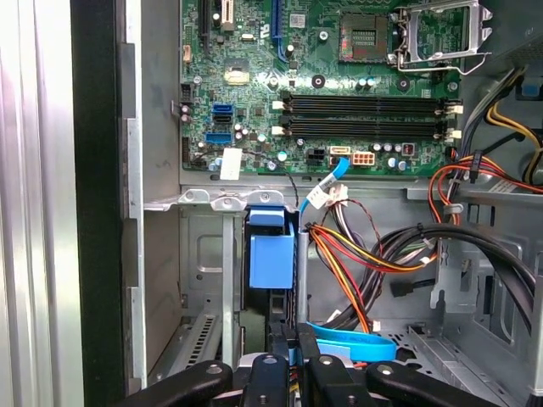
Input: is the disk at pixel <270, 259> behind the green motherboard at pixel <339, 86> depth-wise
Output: No
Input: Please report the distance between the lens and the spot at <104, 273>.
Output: ~148 mm
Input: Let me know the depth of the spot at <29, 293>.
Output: ~327 mm
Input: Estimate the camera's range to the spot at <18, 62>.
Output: ~306 mm
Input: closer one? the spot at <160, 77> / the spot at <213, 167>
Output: The spot at <160, 77>
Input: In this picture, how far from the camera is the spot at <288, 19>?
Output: ~289 mm
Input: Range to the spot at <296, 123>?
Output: ~292 mm
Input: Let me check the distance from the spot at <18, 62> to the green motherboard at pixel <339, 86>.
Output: ~295 mm
